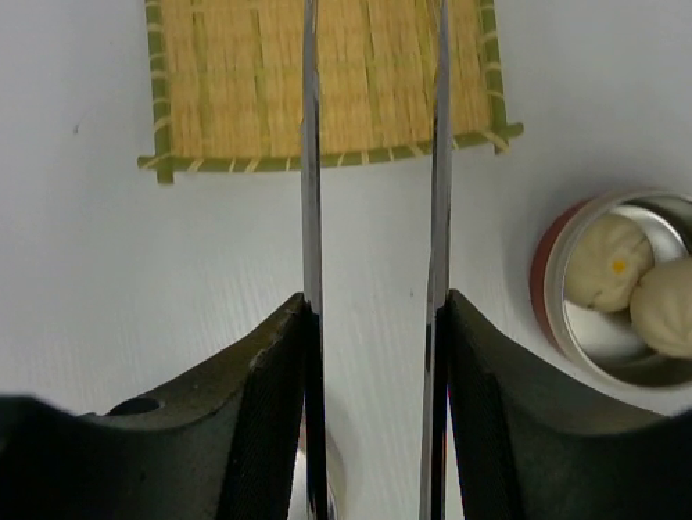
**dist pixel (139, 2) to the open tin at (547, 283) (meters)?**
0.300 meters.

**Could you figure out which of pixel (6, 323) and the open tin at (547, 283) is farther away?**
Pixel (6, 323).

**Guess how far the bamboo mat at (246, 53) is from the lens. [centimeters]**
33.2 centimeters.

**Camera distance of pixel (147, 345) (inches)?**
13.6 inches.

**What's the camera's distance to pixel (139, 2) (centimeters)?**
33.6 centimeters.

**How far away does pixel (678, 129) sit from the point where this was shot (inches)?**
13.1 inches.

